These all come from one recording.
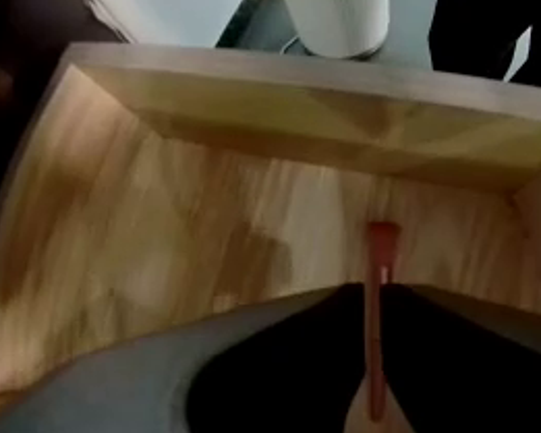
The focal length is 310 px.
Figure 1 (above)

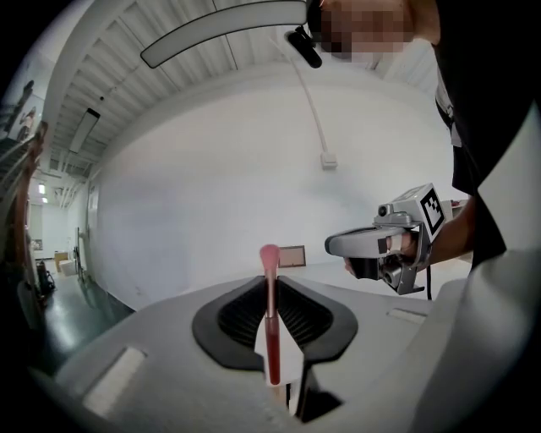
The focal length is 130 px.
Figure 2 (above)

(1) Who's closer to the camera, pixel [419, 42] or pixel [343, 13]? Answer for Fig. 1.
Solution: Pixel [343, 13].
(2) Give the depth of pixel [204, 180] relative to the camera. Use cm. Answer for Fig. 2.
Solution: About 82.4 centimeters.
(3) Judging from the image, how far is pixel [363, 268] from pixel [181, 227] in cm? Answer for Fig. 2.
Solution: About 102.3 centimeters.
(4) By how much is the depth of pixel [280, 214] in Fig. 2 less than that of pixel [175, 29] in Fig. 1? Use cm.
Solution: 14.8 centimeters.
